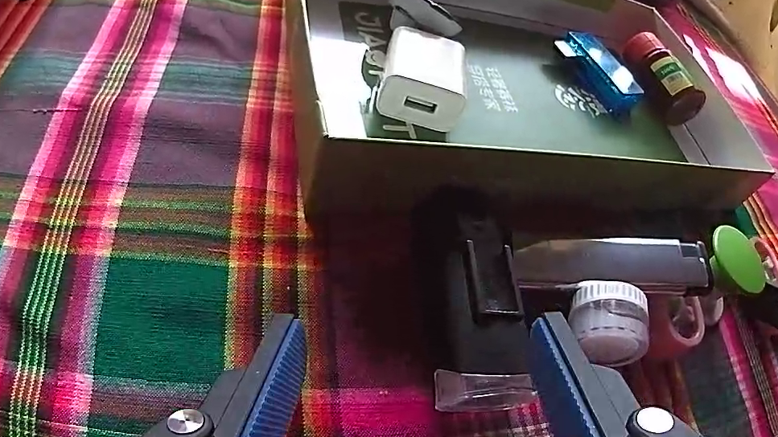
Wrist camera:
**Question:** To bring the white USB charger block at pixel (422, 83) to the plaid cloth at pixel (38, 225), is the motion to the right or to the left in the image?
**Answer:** left

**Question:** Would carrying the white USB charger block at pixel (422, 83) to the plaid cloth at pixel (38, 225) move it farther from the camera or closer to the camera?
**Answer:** closer

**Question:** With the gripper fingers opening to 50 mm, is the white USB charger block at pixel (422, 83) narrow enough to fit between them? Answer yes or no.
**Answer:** yes

